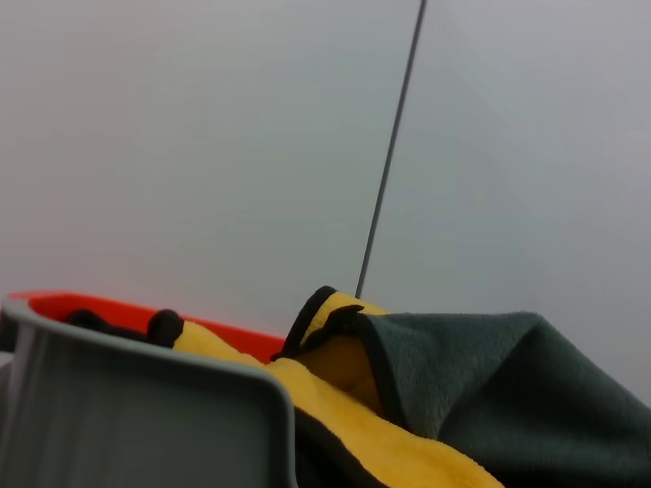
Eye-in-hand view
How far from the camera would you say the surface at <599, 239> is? That's 544 millimetres.
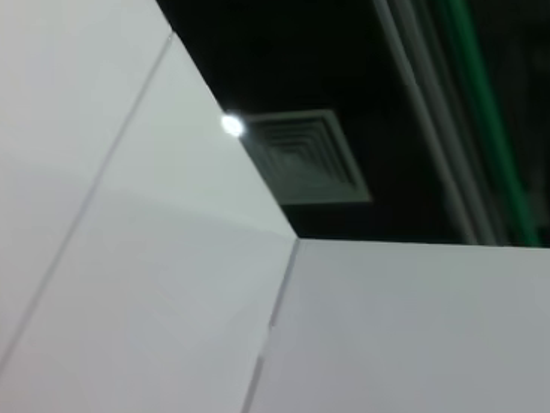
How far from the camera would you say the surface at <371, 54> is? That's 3087 millimetres.
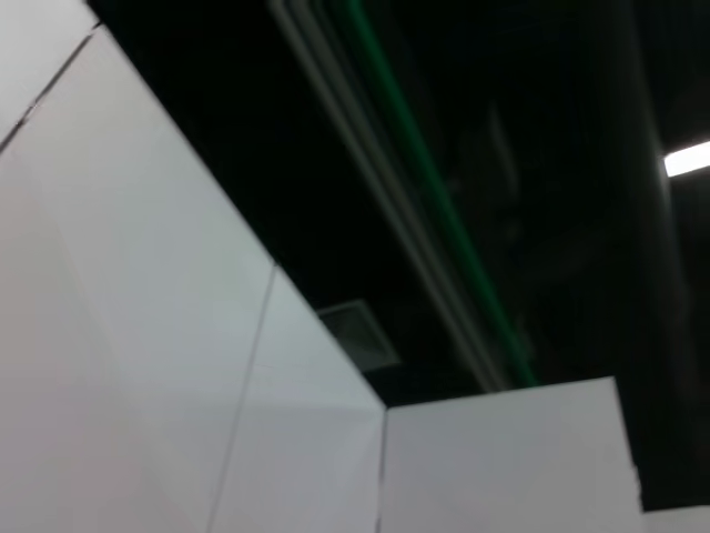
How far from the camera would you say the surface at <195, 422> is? That's 741 millimetres.
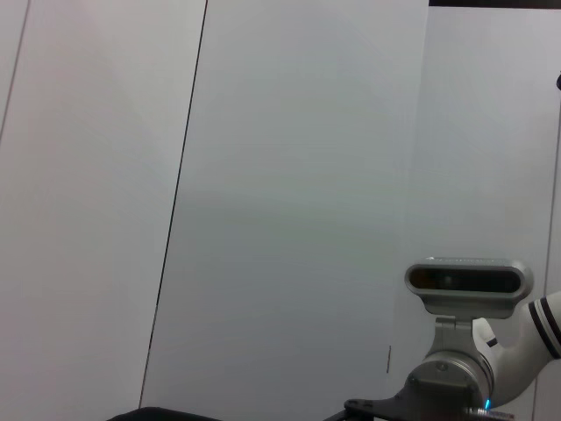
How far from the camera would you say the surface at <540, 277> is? That's 1089 millimetres.
